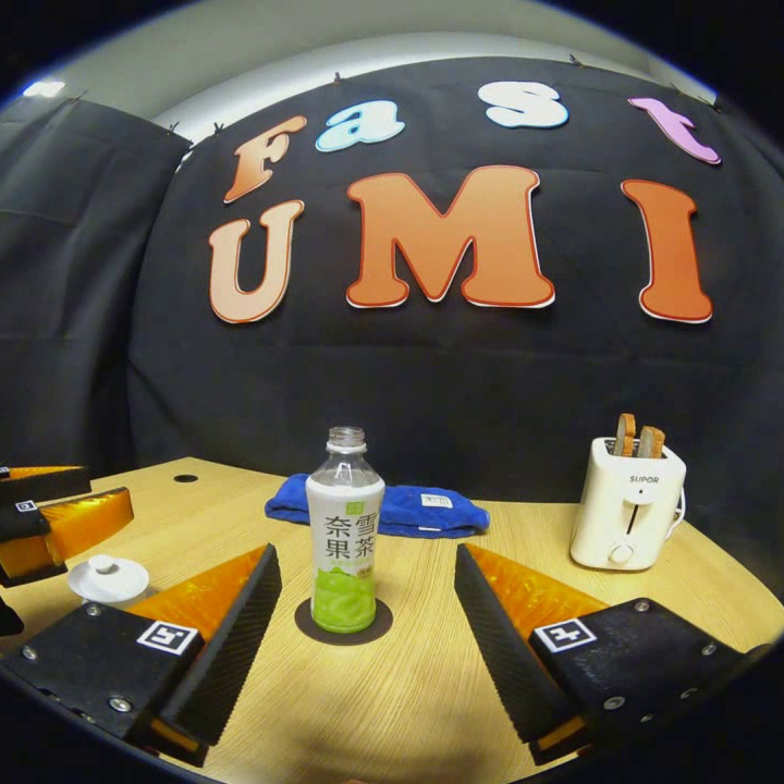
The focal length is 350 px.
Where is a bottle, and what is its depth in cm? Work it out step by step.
Pixel: (343, 533)
Endpoints: (311, 530), (377, 530)
Apparent span = 377 - 311 = 66 px
Real span ≈ 4.5 cm
Depth = focal length * real span / apparent span = 350 * 4.5 / 66 = 23.9 cm
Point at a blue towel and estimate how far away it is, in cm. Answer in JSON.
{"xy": [417, 512], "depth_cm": 45.6}
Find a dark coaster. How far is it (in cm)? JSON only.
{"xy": [350, 638], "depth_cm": 22.4}
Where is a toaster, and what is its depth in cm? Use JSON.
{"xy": [628, 502], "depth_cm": 26.0}
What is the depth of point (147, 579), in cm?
21.7
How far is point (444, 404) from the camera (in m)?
0.537
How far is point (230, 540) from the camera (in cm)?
39.9
